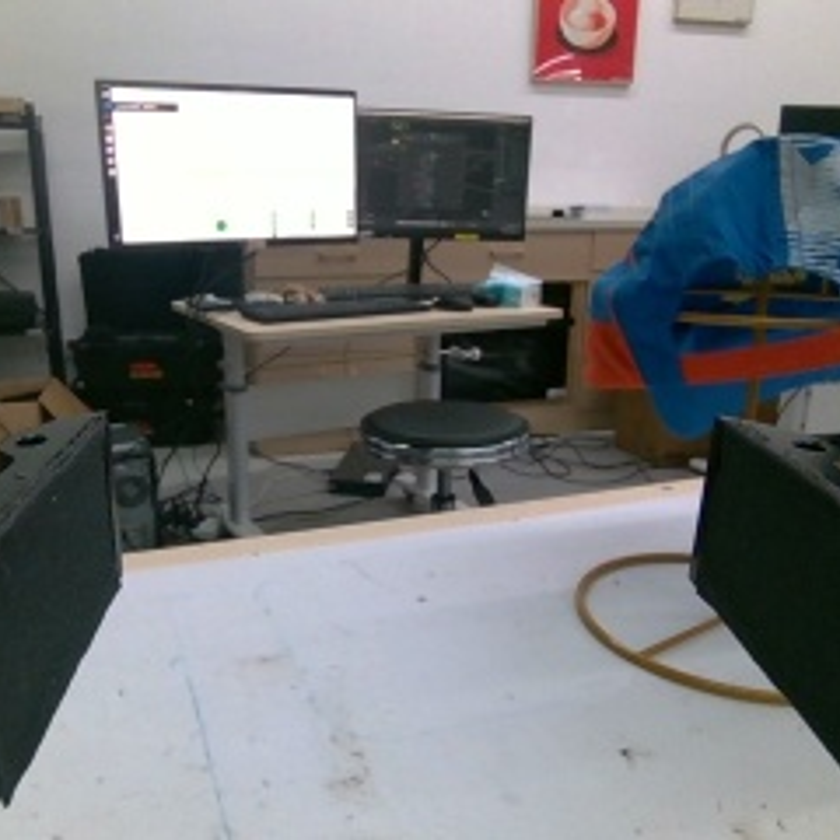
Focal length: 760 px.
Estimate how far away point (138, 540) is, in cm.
177.4
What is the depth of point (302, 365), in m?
2.633
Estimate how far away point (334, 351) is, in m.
2.608
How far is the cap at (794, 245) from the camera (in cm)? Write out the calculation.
Actual span ≈ 11.8 cm
Endpoints: (761, 138), (836, 378)
Span in pixels = sqrt((836 - 761)^2 + (378 - 138)^2) = 251 px
Distance from the camera = focal length * actual span / span in pixels = 760 * 11.8 / 251 = 35.7 cm
